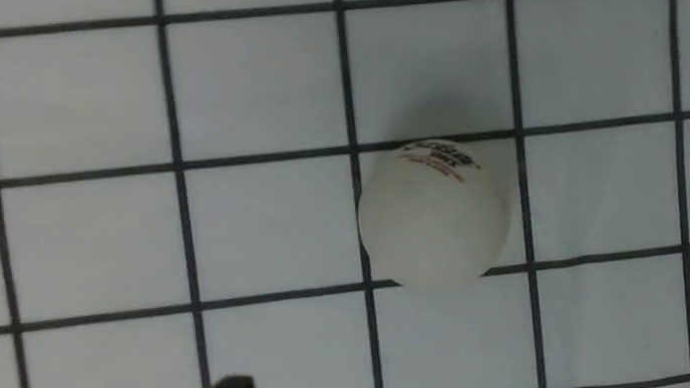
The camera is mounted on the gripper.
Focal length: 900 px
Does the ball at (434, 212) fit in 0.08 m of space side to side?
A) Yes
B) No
A
